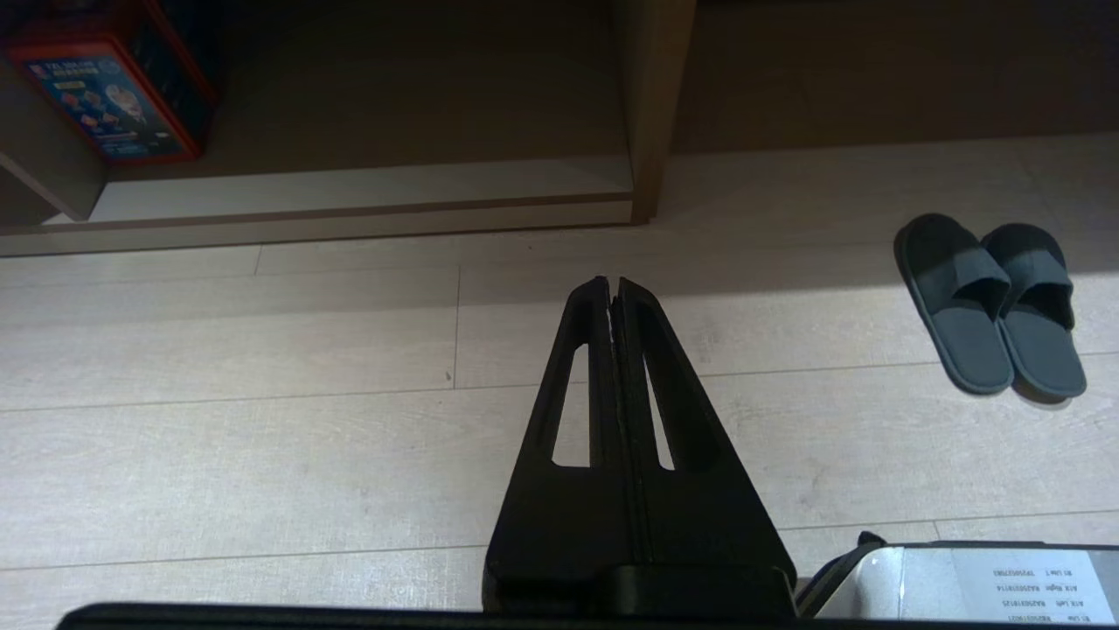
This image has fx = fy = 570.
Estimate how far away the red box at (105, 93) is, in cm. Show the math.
Actual size ~ 16.4 cm
Opposite edges: (69, 119), (171, 49)
Apparent size = sqrt((171 - 69)**2 + (119 - 49)**2) = 124 px
Distance from the camera = focal length * actual size / apparent size = 570 * 16.4 / 124 = 75.4 cm
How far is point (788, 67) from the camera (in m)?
1.01
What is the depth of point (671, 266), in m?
0.83
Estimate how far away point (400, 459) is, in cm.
70.8
